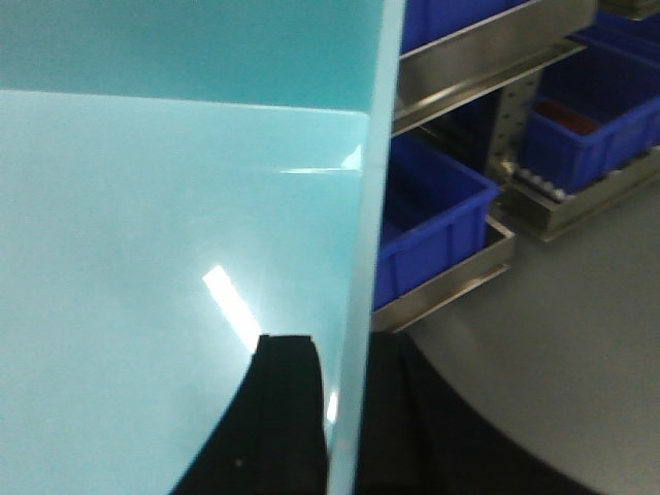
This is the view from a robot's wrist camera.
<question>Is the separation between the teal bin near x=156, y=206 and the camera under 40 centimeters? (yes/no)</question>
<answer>yes</answer>
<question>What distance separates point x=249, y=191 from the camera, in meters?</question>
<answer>The camera is 0.217 meters from point x=249, y=191.</answer>
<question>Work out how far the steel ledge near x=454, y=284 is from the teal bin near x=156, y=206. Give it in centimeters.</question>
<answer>About 102.8 centimeters.</answer>
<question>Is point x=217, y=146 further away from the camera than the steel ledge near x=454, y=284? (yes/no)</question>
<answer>no</answer>
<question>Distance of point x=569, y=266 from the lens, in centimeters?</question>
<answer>136.2 centimeters or so.</answer>
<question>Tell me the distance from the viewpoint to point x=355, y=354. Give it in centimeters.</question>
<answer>10.1 centimeters, roughly.</answer>
